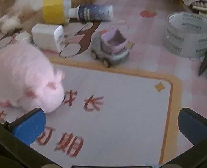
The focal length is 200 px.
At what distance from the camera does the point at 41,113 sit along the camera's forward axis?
0.123 meters

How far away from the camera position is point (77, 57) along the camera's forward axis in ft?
1.120

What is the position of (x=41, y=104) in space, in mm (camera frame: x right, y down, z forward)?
(-69, 23, 224)

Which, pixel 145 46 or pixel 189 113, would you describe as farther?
pixel 145 46

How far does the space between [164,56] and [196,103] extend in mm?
108

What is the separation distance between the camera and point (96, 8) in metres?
0.413

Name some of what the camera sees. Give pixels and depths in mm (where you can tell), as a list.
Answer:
- pink plush pig (24,78): 217 mm
- grey toy truck (111,47): 291 mm
- clear tape roll (188,33)
- blue tube (90,12): 415 mm

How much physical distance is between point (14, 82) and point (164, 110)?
0.182 meters

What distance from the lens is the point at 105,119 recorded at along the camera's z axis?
0.246 m

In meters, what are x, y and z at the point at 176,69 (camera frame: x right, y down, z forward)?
(0.110, -0.020, 0.300)

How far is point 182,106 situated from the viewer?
0.248 meters

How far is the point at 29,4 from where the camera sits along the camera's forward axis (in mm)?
436

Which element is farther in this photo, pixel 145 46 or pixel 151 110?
pixel 145 46

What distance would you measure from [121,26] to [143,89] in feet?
0.603

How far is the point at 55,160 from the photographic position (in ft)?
0.688

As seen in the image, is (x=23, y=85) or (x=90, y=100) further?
(x=90, y=100)

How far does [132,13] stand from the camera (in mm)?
451

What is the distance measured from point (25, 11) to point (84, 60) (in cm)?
21.4
